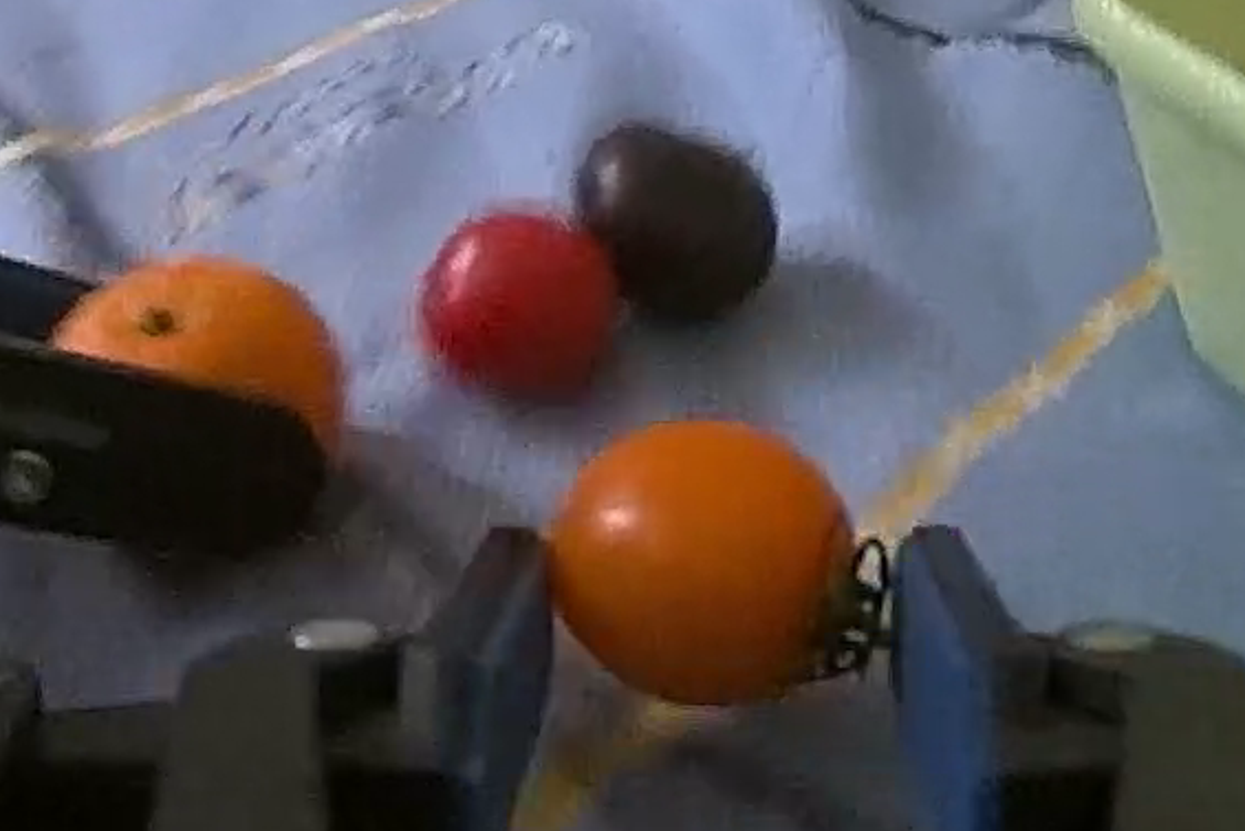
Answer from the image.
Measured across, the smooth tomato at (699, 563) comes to 0.025m.
